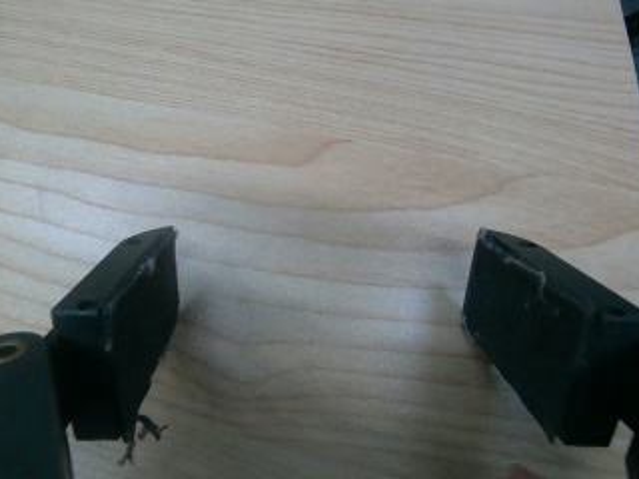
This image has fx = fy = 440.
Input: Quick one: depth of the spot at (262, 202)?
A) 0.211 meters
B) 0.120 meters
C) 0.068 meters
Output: B) 0.120 meters
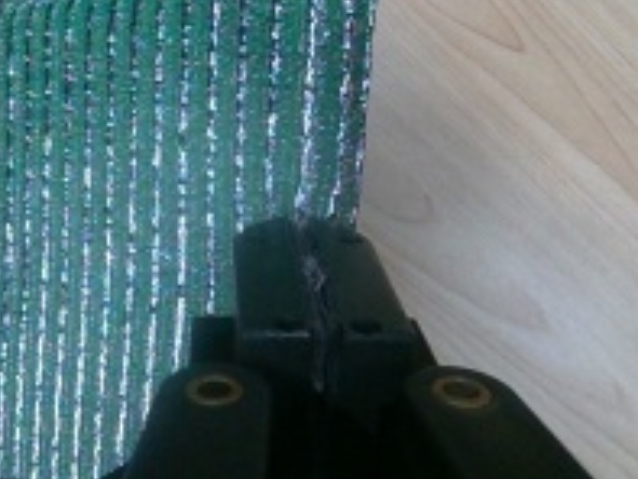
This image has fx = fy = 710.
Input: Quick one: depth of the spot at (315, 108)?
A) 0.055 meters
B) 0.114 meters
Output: B) 0.114 meters
